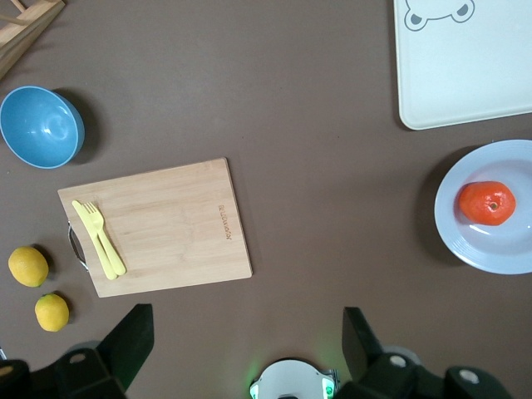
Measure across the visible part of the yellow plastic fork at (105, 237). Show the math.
True size ≈ 15.6 cm
Endpoints: (88, 202), (123, 274)
Apparent size = √((123 − 88)² + (274 − 202)²) = 80 px
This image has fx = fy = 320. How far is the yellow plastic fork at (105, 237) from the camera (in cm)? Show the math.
Depth = focal length × true size ÷ apparent size = 320 × 15.6 ÷ 80 = 62.4 cm
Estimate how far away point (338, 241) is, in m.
0.62
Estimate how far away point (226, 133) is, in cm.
56.8
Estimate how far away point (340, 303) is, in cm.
65.6
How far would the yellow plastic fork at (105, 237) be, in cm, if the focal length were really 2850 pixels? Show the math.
Depth = focal length × true size ÷ apparent size = 2850 × 15.6 ÷ 80 = 555.8 cm
